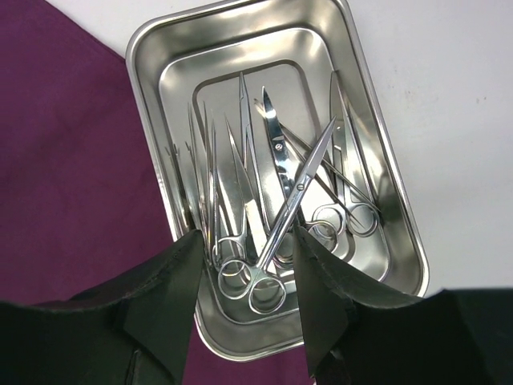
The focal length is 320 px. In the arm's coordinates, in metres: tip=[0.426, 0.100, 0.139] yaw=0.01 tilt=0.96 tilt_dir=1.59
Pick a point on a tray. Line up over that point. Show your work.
Tray: pixel (187, 56)
Spot straight below the gripper: (254, 230)
Offset right in the picture ≈ -0.052 m
Offset up in the picture ≈ 0.141 m
Picture right, in the arm's axes = (cos(yaw), sin(yaw)) = (cos(0.01), sin(0.01)) = (1.000, 0.010)
Picture up, in the arm's axes = (-sin(yaw), cos(yaw)) = (-0.010, 1.000)
Move = offset right · picture right + offset up · picture up = -0.052 · (1.000, 0.010) + 0.141 · (-0.010, 1.000) = (-0.053, 0.140) m
Goal = tip + move = (0.426, 0.100) + (-0.053, 0.140) = (0.373, 0.240) m
Distance to move = √((-0.053)² + 0.140²) = 0.150 m
Lined up before the move (within 0.02 m)? 0.150 ≥ 0.02, so no
